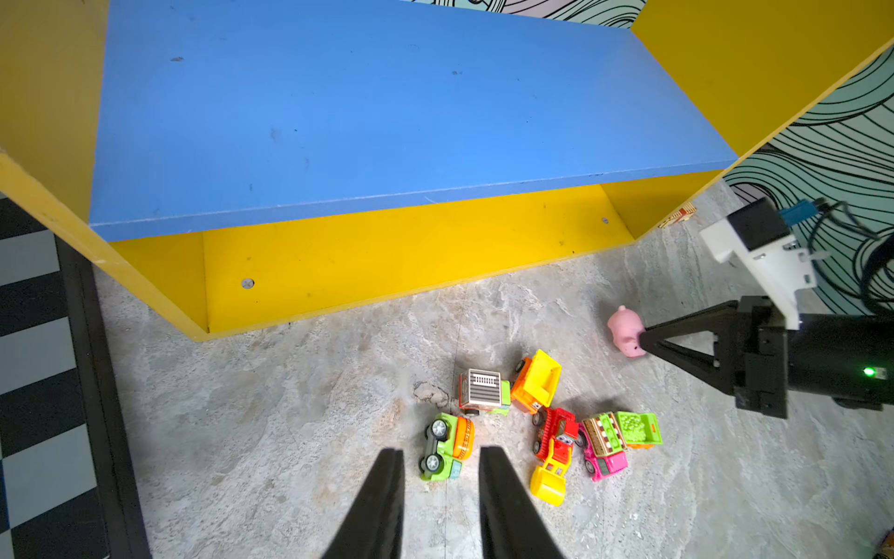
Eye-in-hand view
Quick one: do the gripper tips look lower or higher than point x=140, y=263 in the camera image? lower
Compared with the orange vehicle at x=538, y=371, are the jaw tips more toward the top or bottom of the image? bottom
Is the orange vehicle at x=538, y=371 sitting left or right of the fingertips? right
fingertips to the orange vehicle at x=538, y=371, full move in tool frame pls right: 8.8 cm, down: 10.6 cm, forward: 15.9 cm
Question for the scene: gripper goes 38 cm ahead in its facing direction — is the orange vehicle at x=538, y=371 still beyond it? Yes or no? no
